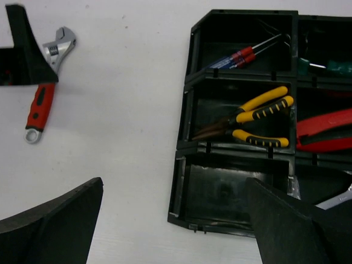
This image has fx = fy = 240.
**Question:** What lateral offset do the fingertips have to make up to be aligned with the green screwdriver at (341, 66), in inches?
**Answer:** Right by 11.6 in.

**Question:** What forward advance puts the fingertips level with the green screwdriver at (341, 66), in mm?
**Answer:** 294 mm.

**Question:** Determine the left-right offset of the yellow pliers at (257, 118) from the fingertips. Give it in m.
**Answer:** Right by 0.125 m.

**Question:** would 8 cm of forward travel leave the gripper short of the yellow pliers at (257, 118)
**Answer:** Yes.

